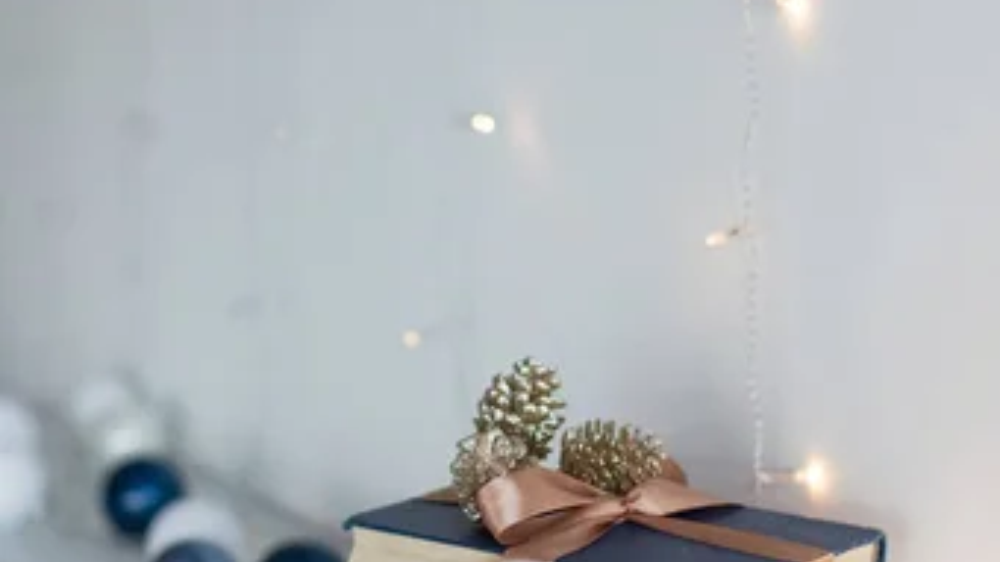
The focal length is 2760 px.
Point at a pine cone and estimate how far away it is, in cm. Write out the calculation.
Location: (525, 407)
Endpoints: (516, 363), (536, 457)
Size in the image = √((536 - 516)² + (457 - 363)²) = 96 px
Physical size ≈ 4.4 cm
Distance from the camera = focal length × physical size / size in the image = 2760 × 4.4 / 96 = 126.5 cm
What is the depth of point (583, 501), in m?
1.212
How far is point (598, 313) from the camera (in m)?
1.399
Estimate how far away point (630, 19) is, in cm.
135.6
